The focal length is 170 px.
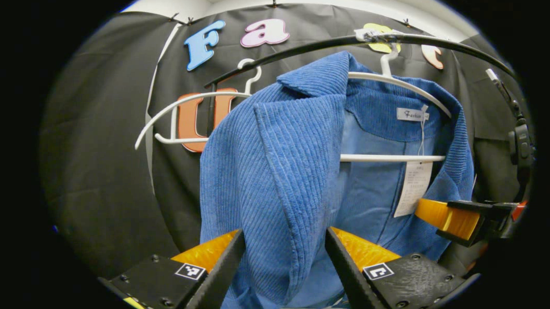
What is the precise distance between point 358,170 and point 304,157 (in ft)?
0.284

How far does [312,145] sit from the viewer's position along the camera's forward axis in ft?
0.320

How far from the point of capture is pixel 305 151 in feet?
0.316

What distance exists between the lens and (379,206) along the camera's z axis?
153mm

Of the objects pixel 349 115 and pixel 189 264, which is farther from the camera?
pixel 349 115

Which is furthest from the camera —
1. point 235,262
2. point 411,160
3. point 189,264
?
point 411,160

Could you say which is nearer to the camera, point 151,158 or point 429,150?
point 429,150

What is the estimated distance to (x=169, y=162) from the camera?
69.6 centimetres

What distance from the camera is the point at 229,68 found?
23.49 inches

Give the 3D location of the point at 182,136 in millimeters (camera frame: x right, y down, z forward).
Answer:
(-422, -96, 663)

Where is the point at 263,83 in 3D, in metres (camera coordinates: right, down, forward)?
(-0.051, -0.314, 0.588)

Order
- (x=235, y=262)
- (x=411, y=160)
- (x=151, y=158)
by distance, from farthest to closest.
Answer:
(x=151, y=158) → (x=411, y=160) → (x=235, y=262)

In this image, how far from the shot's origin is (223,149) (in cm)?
13.1

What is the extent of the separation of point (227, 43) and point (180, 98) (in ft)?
1.180

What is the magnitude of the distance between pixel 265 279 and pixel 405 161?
18.0 cm

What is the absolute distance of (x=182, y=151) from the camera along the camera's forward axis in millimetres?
676

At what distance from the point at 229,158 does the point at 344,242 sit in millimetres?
114

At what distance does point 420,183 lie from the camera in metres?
0.138

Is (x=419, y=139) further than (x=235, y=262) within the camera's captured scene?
Yes

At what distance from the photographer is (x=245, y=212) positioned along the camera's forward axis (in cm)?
11.1

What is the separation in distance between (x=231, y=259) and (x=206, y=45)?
902 mm

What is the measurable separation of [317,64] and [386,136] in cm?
10.7

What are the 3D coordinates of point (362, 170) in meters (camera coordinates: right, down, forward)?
(0.088, 0.019, 0.150)
